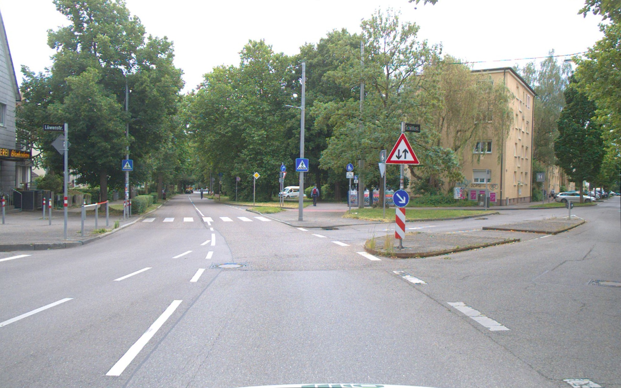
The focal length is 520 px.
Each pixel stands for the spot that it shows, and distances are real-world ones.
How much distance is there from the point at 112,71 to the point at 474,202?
33397 millimetres

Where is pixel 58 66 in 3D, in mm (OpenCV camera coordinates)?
(-13700, -6311, 27858)

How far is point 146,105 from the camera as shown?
31.4 m

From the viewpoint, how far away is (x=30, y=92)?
2972 cm

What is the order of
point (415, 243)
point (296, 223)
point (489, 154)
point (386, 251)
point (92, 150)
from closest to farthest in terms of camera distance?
1. point (386, 251)
2. point (415, 243)
3. point (296, 223)
4. point (92, 150)
5. point (489, 154)

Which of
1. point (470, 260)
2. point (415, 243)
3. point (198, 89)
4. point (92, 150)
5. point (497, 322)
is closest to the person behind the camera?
point (497, 322)

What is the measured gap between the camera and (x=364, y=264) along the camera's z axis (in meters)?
11.1

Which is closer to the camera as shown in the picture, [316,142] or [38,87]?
[38,87]

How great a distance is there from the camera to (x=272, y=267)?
10599 millimetres

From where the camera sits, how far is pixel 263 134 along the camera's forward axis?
2335 inches

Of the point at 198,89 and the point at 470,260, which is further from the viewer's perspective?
the point at 198,89

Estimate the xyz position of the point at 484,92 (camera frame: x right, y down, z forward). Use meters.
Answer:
(14.84, -8.27, 45.98)

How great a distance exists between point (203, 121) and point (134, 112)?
30.8 m

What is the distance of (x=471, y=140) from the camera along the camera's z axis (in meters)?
53.0

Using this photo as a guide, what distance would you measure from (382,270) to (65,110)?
2217 cm

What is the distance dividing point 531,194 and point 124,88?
52316 mm

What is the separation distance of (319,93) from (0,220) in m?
41.4

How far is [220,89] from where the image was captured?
60350 mm

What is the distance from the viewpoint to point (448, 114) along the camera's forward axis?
4557cm

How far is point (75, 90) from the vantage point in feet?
90.5

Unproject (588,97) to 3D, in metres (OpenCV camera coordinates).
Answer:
(9.90, -3.24, 18.93)

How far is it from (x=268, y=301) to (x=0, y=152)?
23.2m

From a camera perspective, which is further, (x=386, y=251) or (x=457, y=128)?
(x=457, y=128)
